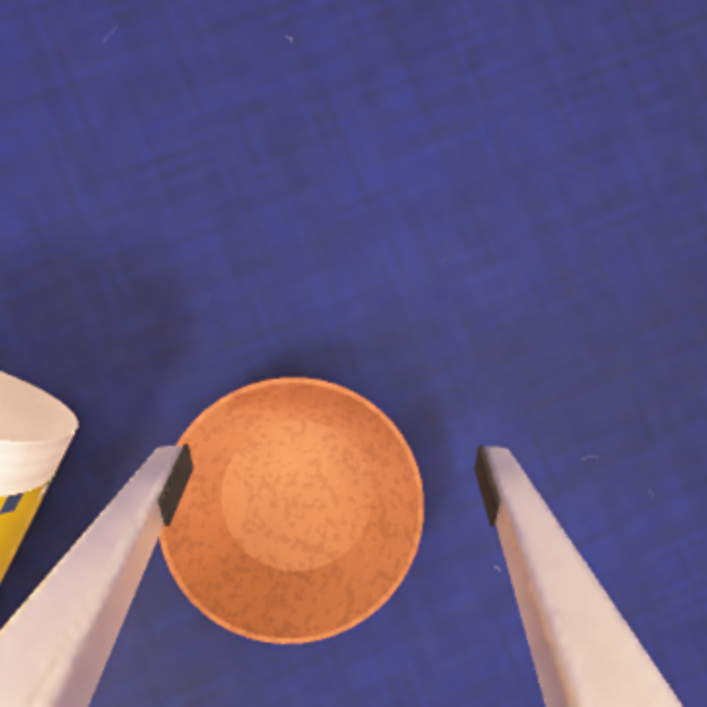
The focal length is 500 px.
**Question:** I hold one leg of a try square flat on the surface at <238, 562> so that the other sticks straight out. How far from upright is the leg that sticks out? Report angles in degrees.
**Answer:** 47 deg

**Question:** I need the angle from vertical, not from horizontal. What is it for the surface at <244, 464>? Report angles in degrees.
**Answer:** 89 deg

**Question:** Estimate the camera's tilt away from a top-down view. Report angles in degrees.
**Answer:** 2 deg

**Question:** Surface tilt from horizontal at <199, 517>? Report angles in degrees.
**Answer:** 49 deg

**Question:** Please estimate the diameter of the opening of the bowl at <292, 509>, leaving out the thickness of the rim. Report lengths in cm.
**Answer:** 7.8 centimeters

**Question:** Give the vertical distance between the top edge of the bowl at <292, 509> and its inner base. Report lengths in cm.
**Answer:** 1.7 centimeters

